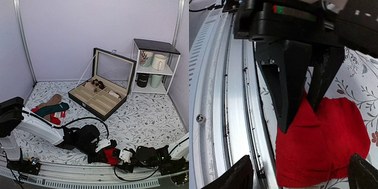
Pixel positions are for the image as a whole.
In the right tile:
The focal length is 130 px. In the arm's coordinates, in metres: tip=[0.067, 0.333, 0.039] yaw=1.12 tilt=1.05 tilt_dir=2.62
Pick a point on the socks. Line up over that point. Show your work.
Socks: at (330, 134)
Spot straight below the gripper: (300, 162)
Error right in the picture ≈ 0.033 m
Error up in the picture ≈ 0.029 m
Picture right, in the arm's axes = (cos(yaw), sin(yaw)) = (cos(1.12), sin(1.12)) = (0.436, 0.900)
Picture up, in the arm's axes = (-sin(yaw), cos(yaw)) = (-0.900, 0.436)
Move = error right * picture right + error up * picture up = 0.033 * (0.436, 0.900) + 0.029 * (-0.900, 0.436) = (-0.012, 0.042) m
Target = tip + move = (0.067, 0.333) + (-0.012, 0.042) = (0.055, 0.375) m
Length of the move = sqrt((-0.012)^2 + 0.042^2) = 0.044 m
Lined up before moving (within 0.02 m)? 0.044 >= 0.02, so no
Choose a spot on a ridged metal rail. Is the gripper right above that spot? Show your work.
Ridged metal rail: at (232, 99)
Spot straight below the gripper: (300, 162)
Error right in the picture ≈ -0.080 m
Error up in the picture ≈ 0.072 m
Picture right, in the arm's axes = (cos(yaw), sin(yaw)) = (cos(1.12), sin(1.12)) = (0.436, 0.900)
Picture up, in the arm's axes = (-sin(yaw), cos(yaw)) = (-0.900, 0.436)
Move = error right * picture right + error up * picture up = -0.080 * (0.436, 0.900) + 0.072 * (-0.900, 0.436) = (-0.100, -0.041) m
Target = tip + move = (0.067, 0.333) + (-0.100, -0.041) = (-0.033, 0.292) m
Length of the move = sqrt((-0.100)^2 + (-0.041)^2) = 0.108 m
Lined up (within 0.02 m)? 0.108 >= 0.02, so no
